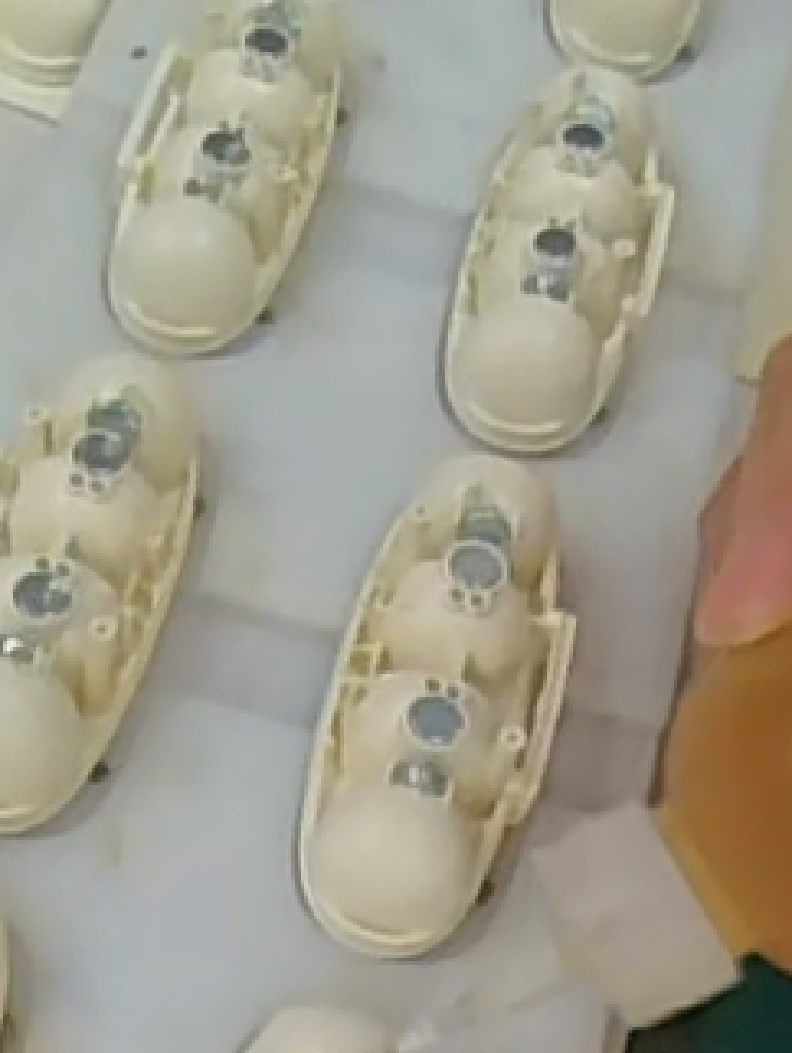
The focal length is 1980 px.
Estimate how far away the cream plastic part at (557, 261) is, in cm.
26.4
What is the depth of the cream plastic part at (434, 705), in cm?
22.8
